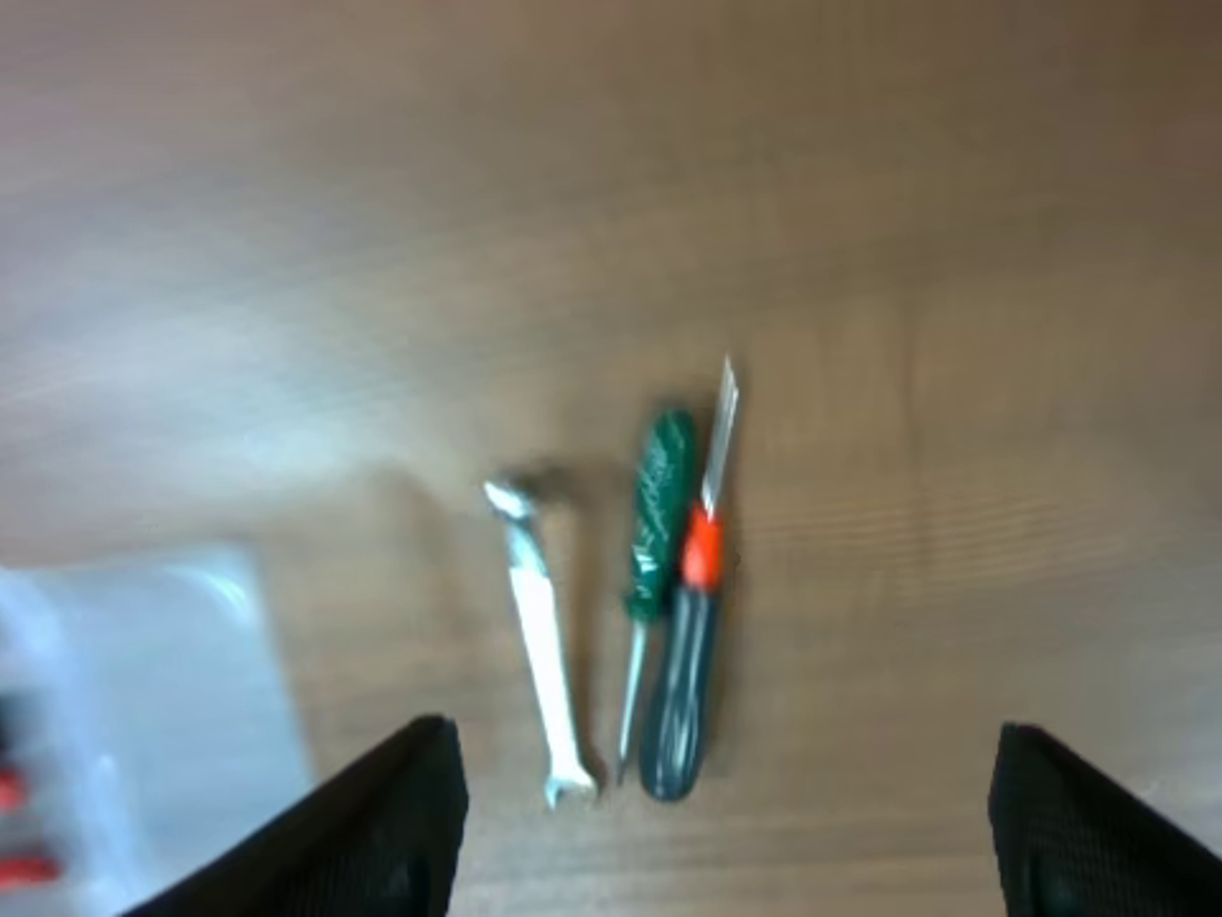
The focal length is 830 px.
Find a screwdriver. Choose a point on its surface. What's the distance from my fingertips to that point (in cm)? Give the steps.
Where the fingertips would meet: at (724, 759), depth ≈ 9.5 cm
Screwdriver: at (673, 729), depth ≈ 28.8 cm
Forward = object depth − fingertip depth = 28.8 − 9.5 = 19.3 cm
Right of the fingertips ≈ -1.8 cm
Down from the fingertips ≈ 6.1 cm
Total distance = √(forward² + right² + down²) = √(19.3² + (-1.8)² + 6.1²) = 20.3 cm
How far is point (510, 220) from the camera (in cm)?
28.9
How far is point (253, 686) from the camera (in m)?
0.314
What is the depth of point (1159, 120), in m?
0.265
